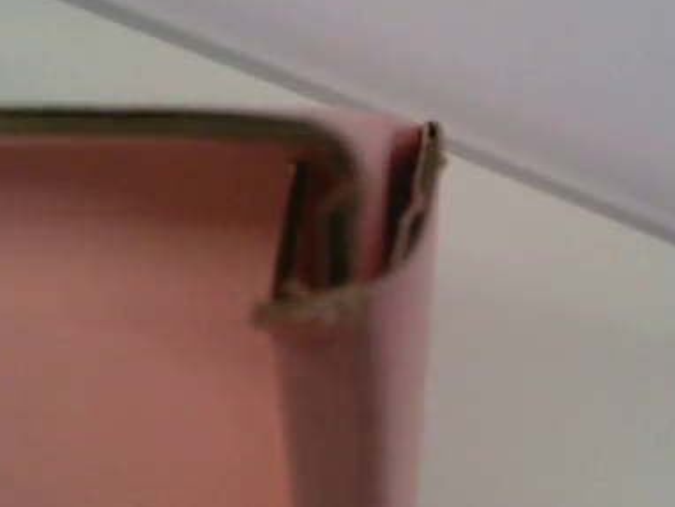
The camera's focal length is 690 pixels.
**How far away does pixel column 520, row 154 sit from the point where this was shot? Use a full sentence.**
Relative to the camera, pixel column 520, row 154 sits at a depth of 49.6 cm.

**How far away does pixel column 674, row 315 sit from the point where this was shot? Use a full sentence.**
Relative to the camera, pixel column 674, row 315 sits at a depth of 41.3 cm.

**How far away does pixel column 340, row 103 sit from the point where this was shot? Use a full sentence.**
Relative to the camera, pixel column 340, row 103 sits at a depth of 49.7 cm.

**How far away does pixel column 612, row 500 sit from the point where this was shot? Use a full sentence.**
Relative to the camera, pixel column 612, row 500 sits at a depth of 32.3 cm.

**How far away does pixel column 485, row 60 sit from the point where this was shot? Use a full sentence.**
Relative to the camera, pixel column 485, row 60 sits at a depth of 46.2 cm.

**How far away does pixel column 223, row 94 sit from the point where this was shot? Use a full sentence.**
Relative to the camera, pixel column 223, row 94 sits at a depth of 46.2 cm.

